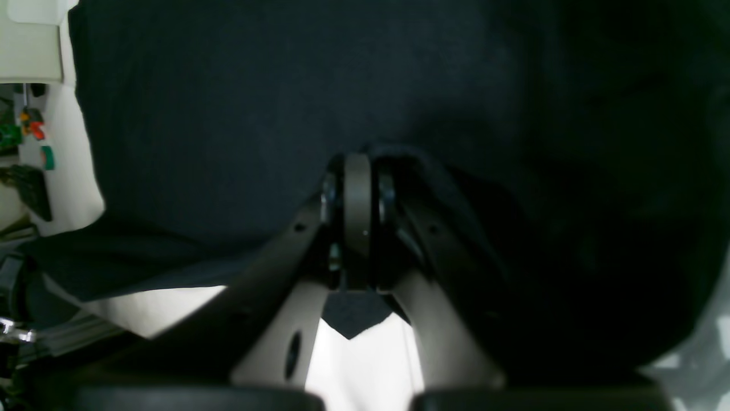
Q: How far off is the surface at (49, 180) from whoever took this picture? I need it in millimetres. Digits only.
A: 712
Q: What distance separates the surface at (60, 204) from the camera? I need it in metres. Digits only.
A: 0.689
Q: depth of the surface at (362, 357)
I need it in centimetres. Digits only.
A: 22.6
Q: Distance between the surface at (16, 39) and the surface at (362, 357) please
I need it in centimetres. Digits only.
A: 74.6
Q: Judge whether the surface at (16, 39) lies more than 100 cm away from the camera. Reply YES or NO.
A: NO
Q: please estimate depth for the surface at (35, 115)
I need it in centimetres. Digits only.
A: 68.1
